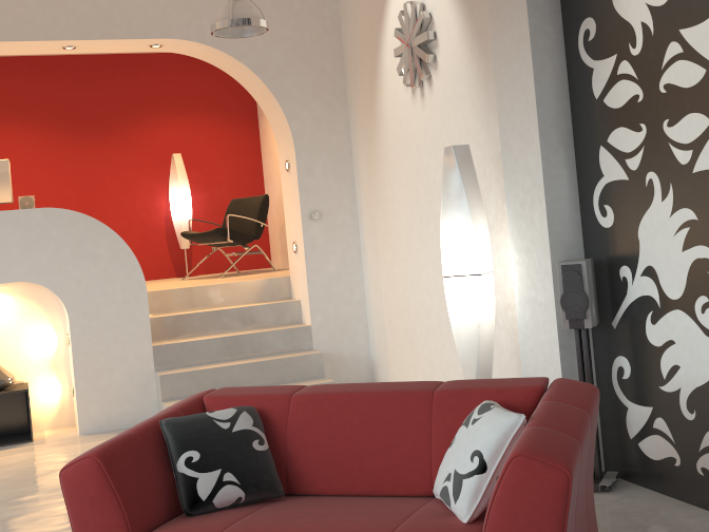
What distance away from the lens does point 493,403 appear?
3333 millimetres

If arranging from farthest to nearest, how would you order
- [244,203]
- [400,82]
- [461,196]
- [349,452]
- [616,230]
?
[244,203] > [400,82] > [461,196] > [616,230] > [349,452]

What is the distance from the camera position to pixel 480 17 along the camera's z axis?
219 inches

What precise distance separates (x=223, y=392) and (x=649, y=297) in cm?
200

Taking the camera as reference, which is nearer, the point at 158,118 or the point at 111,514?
the point at 111,514

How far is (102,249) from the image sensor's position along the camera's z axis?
7.19 m

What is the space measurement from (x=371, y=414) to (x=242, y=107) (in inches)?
295

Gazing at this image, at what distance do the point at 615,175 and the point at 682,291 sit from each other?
26.7 inches

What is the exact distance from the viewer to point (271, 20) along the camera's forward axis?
7629 mm

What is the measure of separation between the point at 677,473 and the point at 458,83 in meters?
2.77

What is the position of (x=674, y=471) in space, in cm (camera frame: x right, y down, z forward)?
(146, 94, 432)

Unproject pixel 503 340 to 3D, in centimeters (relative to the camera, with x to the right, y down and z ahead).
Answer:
(91, 45, 572)

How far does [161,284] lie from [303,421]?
5.52 m

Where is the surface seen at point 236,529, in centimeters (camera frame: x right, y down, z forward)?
(-40, 89, 321)

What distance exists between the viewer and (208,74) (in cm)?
1047

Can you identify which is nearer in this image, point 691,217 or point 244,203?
point 691,217

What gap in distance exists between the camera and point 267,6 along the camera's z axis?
25.0 ft

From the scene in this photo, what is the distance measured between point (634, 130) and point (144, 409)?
4.54m

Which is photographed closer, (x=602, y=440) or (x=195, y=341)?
(x=602, y=440)

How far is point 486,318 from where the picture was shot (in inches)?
205

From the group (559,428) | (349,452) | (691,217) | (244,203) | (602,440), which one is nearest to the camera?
(559,428)

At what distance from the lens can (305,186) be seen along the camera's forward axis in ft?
25.4

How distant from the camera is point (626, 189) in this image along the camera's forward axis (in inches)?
174
